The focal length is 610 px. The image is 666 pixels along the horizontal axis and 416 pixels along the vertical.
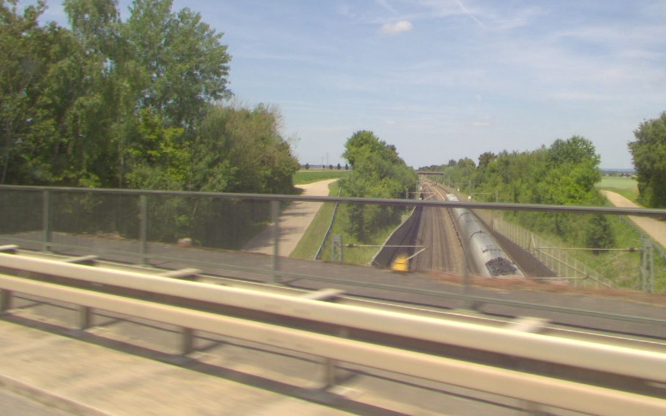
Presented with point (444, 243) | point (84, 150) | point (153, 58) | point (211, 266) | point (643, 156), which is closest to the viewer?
point (444, 243)

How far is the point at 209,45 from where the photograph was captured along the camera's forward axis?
46.0 meters

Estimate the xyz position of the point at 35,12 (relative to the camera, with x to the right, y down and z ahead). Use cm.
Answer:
(-1228, -788, 2658)

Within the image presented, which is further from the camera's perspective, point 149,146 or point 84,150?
point 149,146

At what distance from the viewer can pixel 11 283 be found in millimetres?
5538

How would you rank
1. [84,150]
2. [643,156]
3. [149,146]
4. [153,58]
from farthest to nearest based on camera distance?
[643,156] → [153,58] → [149,146] → [84,150]

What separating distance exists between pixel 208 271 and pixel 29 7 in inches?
916

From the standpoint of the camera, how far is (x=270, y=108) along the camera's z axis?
7209 centimetres

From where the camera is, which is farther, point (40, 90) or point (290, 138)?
point (290, 138)

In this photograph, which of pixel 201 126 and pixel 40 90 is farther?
pixel 201 126

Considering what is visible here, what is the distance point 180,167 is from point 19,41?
642 inches

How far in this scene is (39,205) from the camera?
33.6ft

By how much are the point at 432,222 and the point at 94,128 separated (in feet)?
79.8

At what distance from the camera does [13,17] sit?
26.5 meters

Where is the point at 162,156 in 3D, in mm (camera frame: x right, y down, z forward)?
(-11084, -3336, 41922)

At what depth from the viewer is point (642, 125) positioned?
2328 inches

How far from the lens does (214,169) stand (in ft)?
147

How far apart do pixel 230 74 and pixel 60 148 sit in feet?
77.2

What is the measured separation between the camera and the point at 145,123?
4169cm

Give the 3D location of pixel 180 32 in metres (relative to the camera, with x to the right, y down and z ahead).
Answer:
(-11.28, -12.66, 46.38)

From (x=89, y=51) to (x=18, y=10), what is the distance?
286 centimetres

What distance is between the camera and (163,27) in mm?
42561

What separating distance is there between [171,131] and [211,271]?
34.9 m
